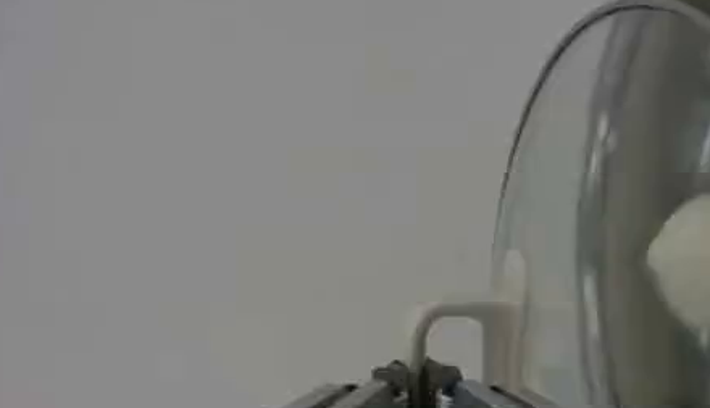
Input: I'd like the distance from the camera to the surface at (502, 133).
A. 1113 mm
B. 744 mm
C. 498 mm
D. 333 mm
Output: C
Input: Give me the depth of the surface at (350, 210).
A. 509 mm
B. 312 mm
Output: A
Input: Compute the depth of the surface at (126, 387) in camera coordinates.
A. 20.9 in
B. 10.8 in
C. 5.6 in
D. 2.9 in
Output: A
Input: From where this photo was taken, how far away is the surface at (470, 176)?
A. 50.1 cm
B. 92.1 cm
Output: A
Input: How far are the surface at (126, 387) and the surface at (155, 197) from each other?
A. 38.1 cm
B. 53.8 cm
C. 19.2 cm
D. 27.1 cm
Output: C
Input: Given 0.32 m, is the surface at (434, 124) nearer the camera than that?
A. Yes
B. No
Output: B
